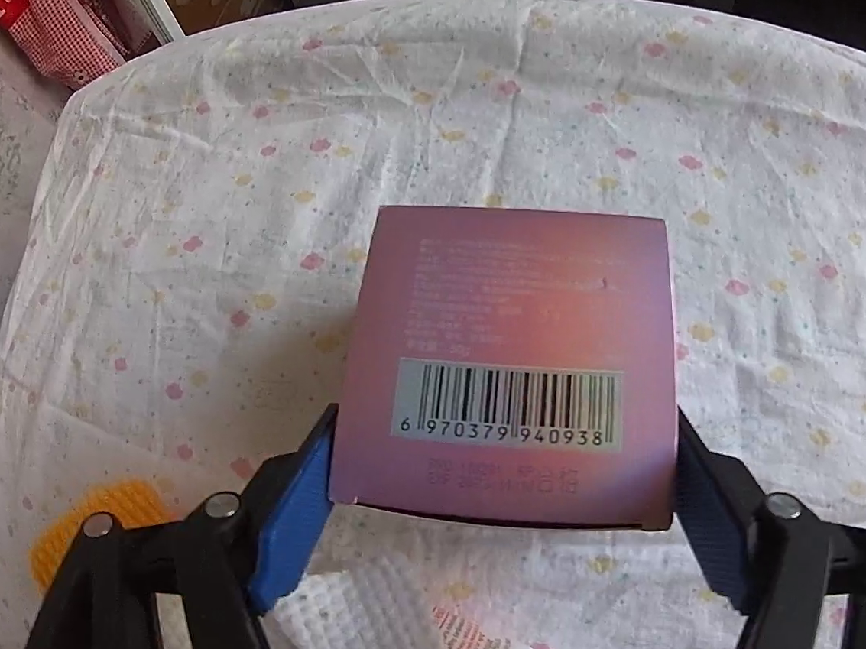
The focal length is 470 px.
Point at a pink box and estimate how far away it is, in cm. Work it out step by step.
Position in the image: (512, 371)
Endpoints: (349, 357), (674, 375)
Apparent span = sqrt((674 - 349)**2 + (375 - 357)**2) = 325 px
True span ~ 7.4 cm
Depth = focal length * true span / apparent span = 470 * 7.4 / 325 = 10.7 cm
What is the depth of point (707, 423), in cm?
14.6
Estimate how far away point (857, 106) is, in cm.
18.4
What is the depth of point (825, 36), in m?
0.71
